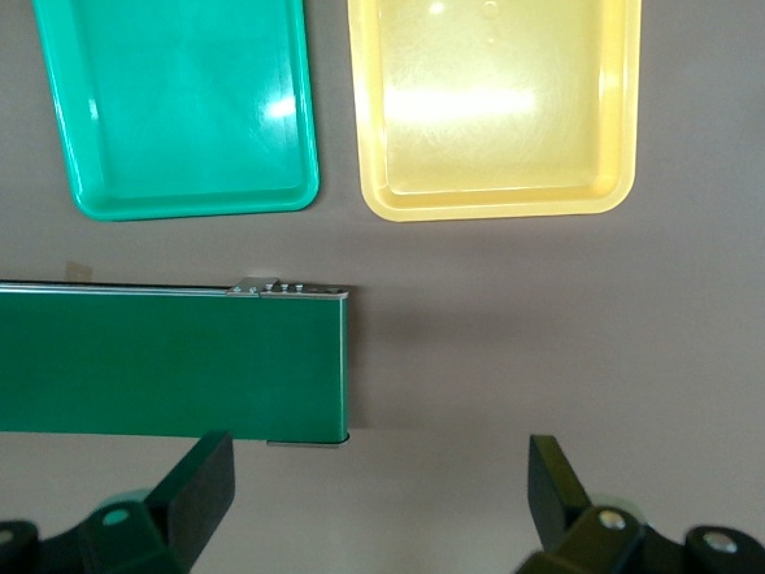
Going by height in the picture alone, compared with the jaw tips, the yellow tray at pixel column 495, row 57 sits higher.
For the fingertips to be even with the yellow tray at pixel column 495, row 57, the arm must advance 34.8 cm.
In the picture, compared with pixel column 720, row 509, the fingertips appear higher.
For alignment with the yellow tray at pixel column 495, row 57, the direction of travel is right.
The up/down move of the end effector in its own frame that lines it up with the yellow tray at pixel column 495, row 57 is 22.1 cm up.
